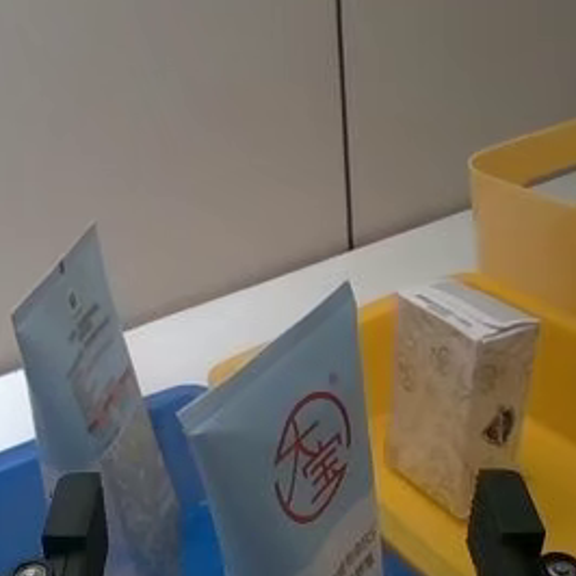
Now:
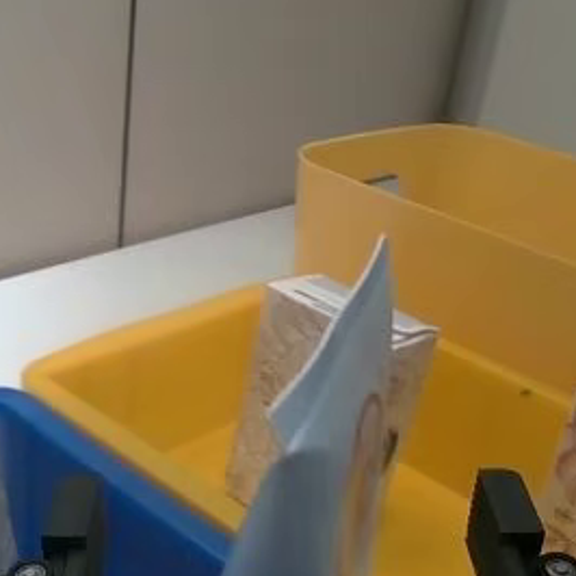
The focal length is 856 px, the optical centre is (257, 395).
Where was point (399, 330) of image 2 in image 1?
[494, 324]
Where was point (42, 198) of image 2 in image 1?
[274, 217]
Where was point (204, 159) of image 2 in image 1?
[427, 160]
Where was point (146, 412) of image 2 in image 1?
hidden
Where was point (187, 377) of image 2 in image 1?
hidden
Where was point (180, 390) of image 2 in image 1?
hidden
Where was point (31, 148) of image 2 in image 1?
[260, 178]
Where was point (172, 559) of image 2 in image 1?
hidden
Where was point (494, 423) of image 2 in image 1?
out of view
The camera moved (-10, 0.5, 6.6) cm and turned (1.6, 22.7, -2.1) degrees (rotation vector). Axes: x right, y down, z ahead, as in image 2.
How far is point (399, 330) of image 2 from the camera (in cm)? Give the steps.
Same point in image 1: (494, 324)
Lens distortion: small
With the camera's turn undone = (494, 324) rotated by (-1.6, -22.7, 2.1) degrees = (150, 352)
Shift in x = 150 - 399 = -249 px
Pixels from centre = 150 - 257 = -107 px
Depth = (focal length · move right - pixels from centre · move ahead) / shift = (856 · (-10) - (-107) · 6.6) / (-249) = (-8560 - (-706.2)) / (-249) = -7853.8 / (-249) = 31.5 cm
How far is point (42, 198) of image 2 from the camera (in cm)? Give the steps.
Same point in image 1: (274, 217)
Lens distortion: small
With the camera's turn undone = (274, 217) rotated by (-1.6, -22.7, 2.1) degrees = (-73, 224)
Shift in x = -73 - 42 = -115 px
Pixels from centre = -73 - 257 = -330 px
Depth = (focal length · move right - pixels from centre · move ahead) / shift = (856 · (-10) - (-330) · 6.6) / (-115) = (-8560 - (-2178)) / (-115) = -6382 / (-115) = 55.5 cm
